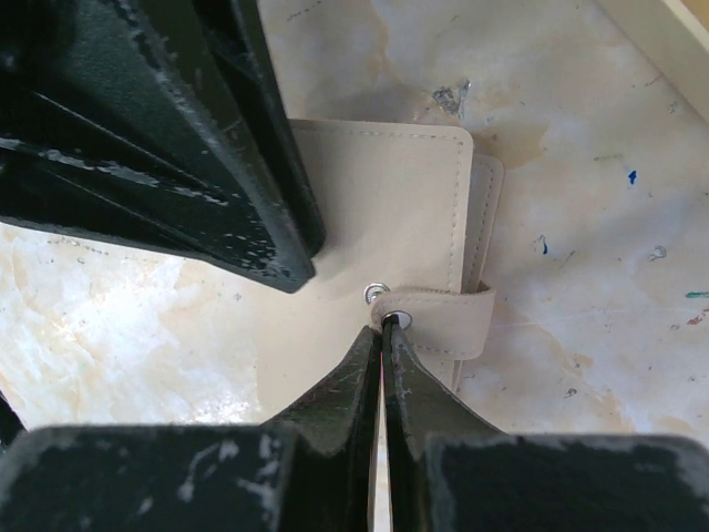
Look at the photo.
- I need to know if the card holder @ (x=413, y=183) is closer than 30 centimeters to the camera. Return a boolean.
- true
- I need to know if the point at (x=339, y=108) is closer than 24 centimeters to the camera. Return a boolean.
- true
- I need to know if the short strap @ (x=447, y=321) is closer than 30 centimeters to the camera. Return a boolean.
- true
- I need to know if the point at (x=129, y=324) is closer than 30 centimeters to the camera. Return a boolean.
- true
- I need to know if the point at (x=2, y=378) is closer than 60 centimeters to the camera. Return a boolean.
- true
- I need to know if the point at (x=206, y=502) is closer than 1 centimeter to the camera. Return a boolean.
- false
